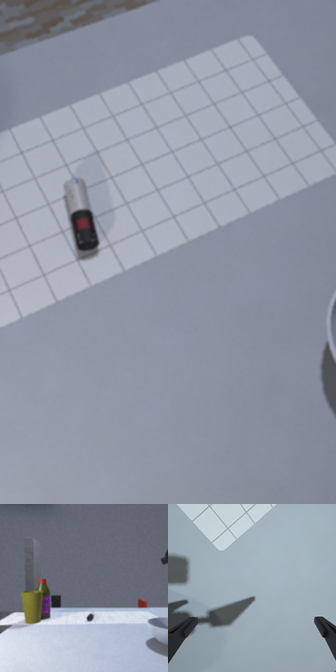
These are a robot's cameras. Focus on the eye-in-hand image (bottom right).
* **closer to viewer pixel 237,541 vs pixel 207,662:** Pixel 237,541.
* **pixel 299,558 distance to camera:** 21 cm.
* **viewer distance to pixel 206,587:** 21 cm.
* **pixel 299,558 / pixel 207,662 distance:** 25 cm.
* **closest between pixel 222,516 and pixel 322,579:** Pixel 222,516.
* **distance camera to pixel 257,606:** 23 cm.
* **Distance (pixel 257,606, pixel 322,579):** 13 cm.
